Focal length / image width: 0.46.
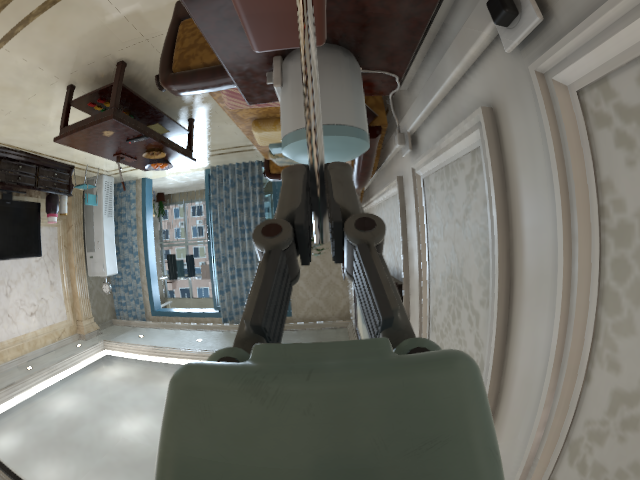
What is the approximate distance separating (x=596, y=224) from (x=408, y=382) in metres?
0.289

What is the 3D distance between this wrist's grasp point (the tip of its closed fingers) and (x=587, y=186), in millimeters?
272

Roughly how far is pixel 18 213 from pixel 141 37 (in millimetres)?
2945

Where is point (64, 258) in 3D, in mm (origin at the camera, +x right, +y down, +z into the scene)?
(-3959, 287, 3310)

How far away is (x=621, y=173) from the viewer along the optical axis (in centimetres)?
15.4

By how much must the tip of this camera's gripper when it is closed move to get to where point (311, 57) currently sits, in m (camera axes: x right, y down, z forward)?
(-0.003, -0.067, -0.016)

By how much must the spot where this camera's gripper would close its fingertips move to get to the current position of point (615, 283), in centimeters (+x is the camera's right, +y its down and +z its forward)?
(27.3, 5.8, 3.3)

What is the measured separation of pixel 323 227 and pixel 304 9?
111mm

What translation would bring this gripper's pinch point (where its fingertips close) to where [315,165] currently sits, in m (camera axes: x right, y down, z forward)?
(-0.002, -0.017, 0.001)

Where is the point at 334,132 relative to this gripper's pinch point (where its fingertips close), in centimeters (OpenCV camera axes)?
(2.7, -18.1, 38.3)

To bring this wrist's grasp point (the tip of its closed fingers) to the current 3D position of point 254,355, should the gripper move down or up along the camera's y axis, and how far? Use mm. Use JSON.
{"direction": "down", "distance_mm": 44}

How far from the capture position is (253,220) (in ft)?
14.101

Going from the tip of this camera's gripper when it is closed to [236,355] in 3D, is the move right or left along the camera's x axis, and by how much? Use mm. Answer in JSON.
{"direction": "left", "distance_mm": 21}

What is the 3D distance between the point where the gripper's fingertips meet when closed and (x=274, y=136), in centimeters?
187.5

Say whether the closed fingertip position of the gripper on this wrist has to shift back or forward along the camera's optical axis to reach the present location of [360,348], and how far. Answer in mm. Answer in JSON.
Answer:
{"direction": "back", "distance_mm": 74}

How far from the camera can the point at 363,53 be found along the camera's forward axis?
22.30 inches

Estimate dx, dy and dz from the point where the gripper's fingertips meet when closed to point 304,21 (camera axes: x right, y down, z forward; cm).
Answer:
(-0.7, -8.6, -2.3)

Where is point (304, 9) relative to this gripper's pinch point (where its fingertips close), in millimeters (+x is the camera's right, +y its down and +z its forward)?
(-7, -92, -25)

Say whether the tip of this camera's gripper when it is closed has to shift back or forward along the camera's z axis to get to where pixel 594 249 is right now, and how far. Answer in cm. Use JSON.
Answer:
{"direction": "forward", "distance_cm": 6.0}

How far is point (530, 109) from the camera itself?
0.276 meters
